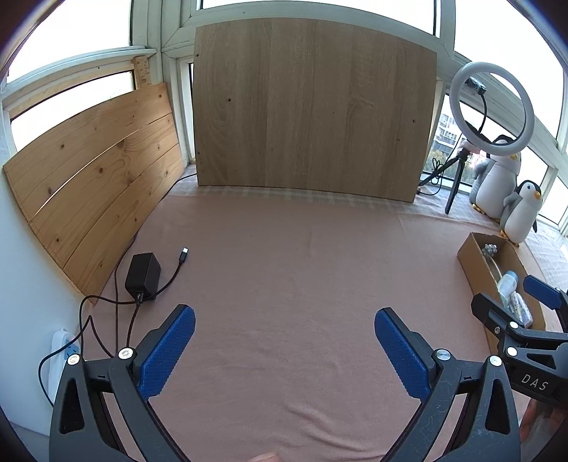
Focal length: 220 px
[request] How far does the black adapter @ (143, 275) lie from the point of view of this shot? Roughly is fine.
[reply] ~10 in
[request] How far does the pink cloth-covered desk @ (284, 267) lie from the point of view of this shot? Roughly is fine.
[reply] ~13 in
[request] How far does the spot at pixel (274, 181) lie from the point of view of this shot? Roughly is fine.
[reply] ~19 in
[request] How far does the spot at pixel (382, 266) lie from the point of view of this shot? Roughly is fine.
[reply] ~14 in
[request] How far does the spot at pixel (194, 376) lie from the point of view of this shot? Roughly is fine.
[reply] ~8 in
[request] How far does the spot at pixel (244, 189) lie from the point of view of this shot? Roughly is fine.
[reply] ~19 in
